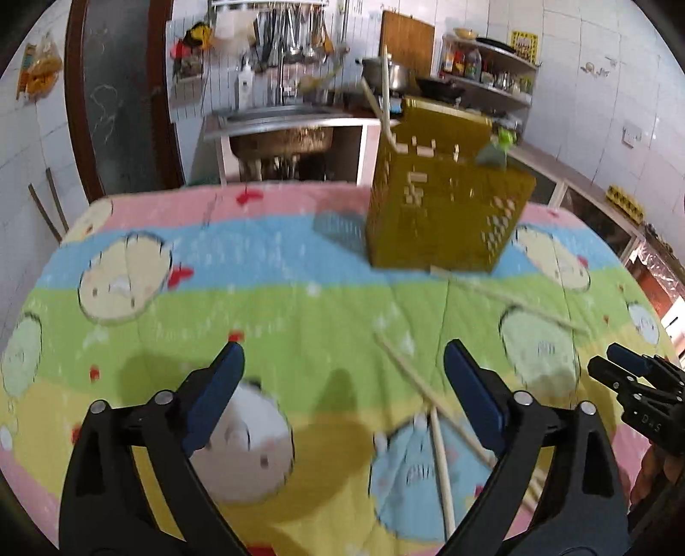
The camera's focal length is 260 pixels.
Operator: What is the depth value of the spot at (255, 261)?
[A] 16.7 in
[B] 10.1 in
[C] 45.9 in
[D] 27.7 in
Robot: B
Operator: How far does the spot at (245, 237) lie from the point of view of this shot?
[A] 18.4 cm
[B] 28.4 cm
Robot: B
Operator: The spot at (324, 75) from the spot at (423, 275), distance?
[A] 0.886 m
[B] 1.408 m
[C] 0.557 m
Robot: B
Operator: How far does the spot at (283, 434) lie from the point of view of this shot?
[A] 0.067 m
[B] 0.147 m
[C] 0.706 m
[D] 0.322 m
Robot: B
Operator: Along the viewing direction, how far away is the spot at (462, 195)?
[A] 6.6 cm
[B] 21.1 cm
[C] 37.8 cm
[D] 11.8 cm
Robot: B
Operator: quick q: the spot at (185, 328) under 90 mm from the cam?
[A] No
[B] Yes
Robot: A
